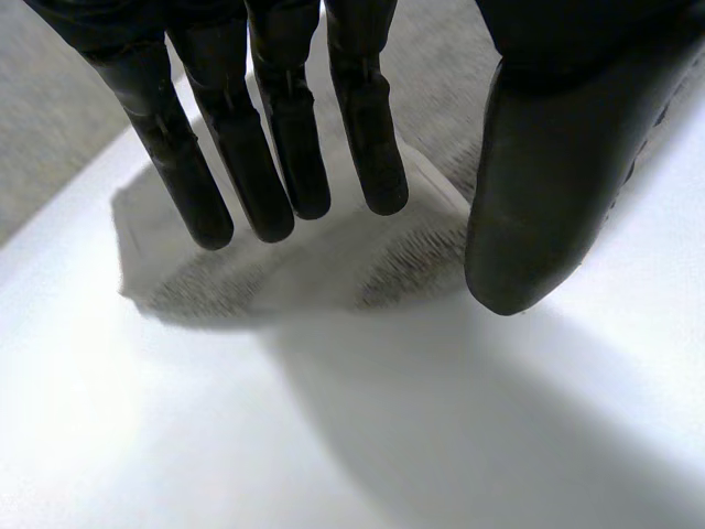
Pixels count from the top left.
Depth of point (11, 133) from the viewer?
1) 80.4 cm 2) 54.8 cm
2) 54.8 cm
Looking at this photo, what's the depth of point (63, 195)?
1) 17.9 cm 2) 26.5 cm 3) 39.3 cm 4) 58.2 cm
4) 58.2 cm
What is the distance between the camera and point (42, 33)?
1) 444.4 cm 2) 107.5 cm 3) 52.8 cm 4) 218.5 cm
3) 52.8 cm
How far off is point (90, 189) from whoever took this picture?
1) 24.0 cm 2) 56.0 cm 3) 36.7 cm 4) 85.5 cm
2) 56.0 cm
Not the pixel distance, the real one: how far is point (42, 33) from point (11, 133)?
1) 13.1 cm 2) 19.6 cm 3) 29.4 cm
1) 13.1 cm
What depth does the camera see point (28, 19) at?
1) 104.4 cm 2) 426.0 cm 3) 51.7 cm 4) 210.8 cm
3) 51.7 cm
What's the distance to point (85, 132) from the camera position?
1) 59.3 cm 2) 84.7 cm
1) 59.3 cm
